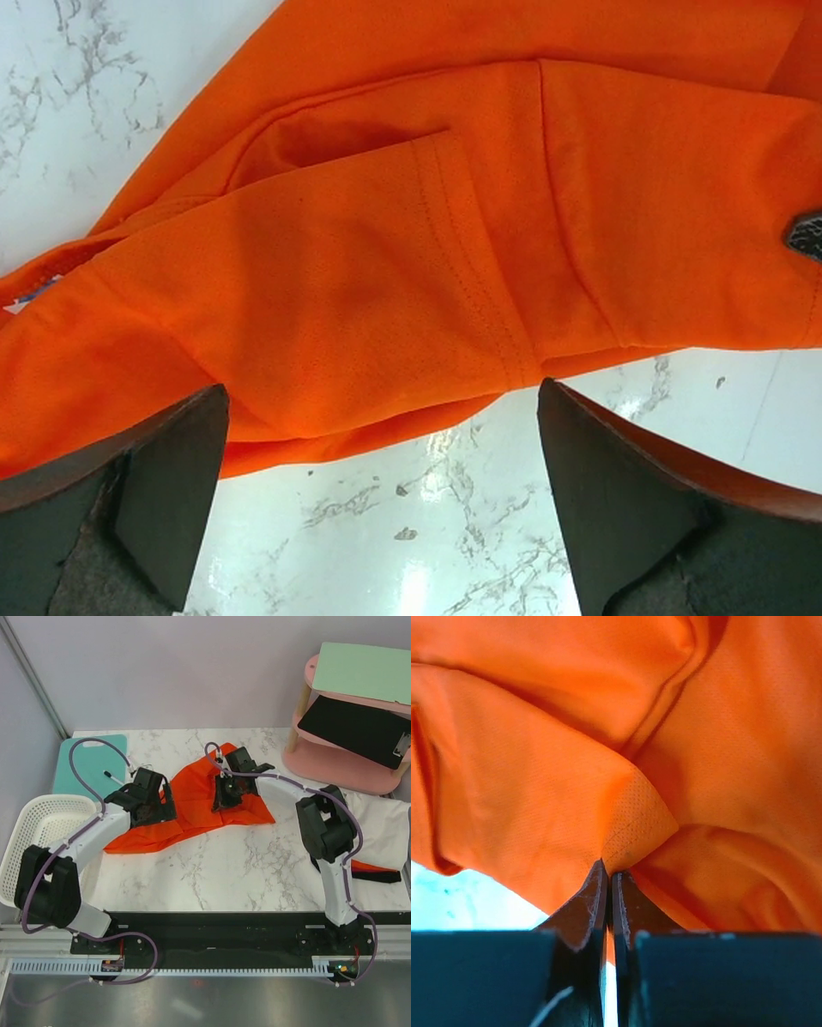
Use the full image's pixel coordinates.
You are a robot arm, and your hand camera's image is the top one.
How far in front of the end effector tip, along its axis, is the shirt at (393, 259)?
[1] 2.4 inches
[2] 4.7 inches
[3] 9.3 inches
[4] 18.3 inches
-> [1] 2.4 inches
